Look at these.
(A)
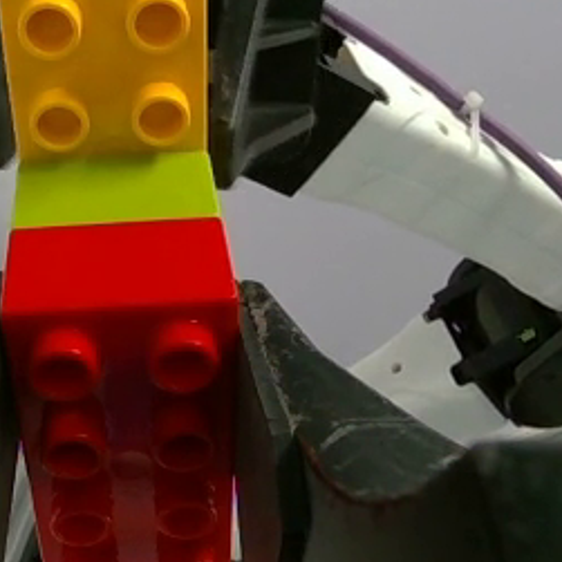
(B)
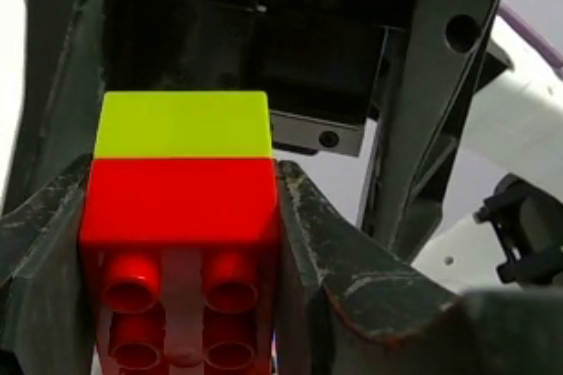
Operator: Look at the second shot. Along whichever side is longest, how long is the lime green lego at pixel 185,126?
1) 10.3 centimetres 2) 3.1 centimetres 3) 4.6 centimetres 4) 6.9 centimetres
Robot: 2) 3.1 centimetres
